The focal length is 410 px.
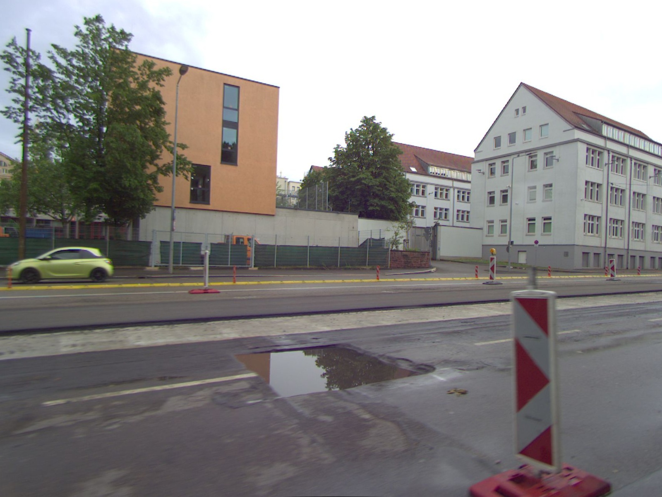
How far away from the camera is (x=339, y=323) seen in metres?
8.49

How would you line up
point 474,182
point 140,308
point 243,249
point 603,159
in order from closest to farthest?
point 140,308 → point 243,249 → point 603,159 → point 474,182

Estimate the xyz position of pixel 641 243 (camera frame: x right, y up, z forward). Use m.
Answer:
(41.61, 0.63, 54.08)

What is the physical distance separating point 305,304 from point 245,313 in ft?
5.80

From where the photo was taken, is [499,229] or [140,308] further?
[499,229]

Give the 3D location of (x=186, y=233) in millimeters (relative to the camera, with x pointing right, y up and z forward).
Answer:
(-10736, 1033, 30366)

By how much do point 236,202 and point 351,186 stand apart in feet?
64.3

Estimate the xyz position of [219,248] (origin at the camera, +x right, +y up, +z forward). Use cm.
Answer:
(-717, 1, 2620)

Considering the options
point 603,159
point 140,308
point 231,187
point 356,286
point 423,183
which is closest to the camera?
point 140,308

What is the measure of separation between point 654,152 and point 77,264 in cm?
6967

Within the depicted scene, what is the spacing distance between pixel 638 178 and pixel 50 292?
64.9 meters

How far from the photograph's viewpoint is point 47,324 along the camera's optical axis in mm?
7380

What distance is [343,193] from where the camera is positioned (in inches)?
1919

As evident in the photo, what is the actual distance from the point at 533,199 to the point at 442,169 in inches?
1197

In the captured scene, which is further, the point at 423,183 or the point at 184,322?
the point at 423,183

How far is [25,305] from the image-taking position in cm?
890

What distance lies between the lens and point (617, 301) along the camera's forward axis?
42.9 feet

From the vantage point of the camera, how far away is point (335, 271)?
27.6m

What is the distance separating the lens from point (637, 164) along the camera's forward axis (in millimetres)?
53611

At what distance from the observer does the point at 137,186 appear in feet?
74.2

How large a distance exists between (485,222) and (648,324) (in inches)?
1936

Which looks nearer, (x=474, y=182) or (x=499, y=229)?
(x=499, y=229)

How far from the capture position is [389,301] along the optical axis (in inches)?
440
